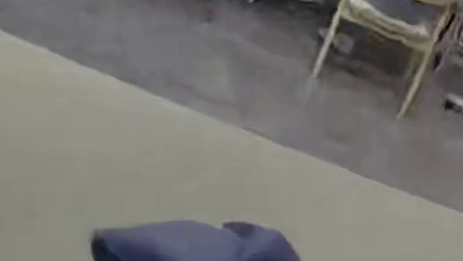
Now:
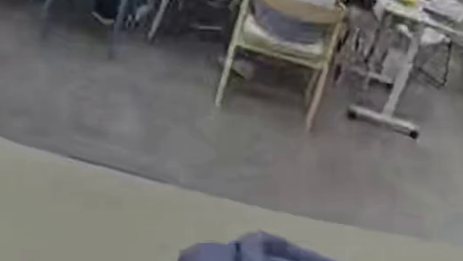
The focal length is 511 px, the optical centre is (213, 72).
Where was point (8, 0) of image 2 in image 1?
out of view
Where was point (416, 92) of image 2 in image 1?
out of view
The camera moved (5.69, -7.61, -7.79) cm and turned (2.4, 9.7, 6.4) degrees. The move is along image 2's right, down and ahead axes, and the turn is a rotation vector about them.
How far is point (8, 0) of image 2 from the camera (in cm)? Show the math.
Match in image 1: out of view, so can't triangulate
Estimated depth ≈ 341.8 cm
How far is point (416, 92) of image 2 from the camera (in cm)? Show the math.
Match in image 1: out of view, so can't triangulate
Estimated depth ≈ 404.2 cm
